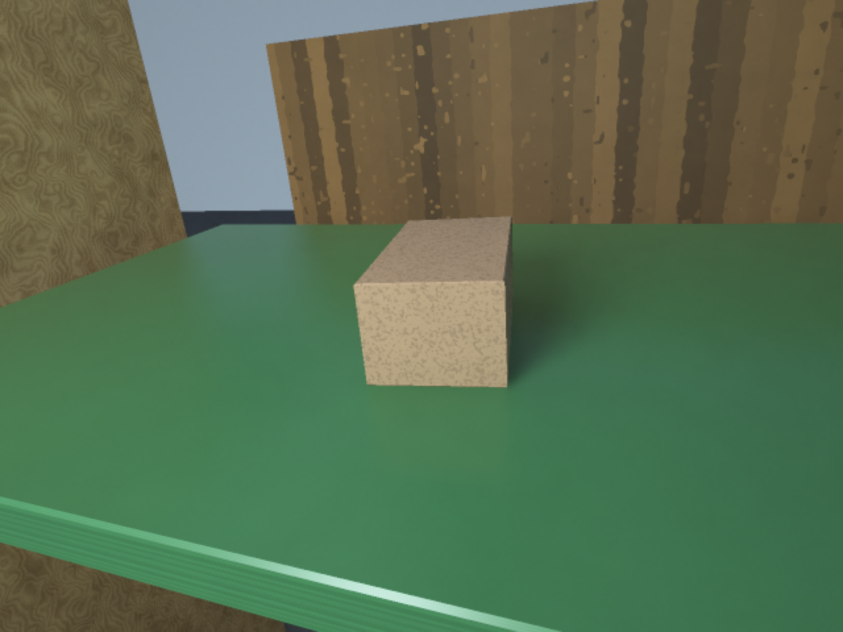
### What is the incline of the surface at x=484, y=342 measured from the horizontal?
90°

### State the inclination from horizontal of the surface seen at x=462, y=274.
0°

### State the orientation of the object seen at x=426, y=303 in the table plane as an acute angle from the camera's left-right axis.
80°

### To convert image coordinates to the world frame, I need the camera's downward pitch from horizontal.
22°

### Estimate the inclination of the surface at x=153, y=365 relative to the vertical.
90°

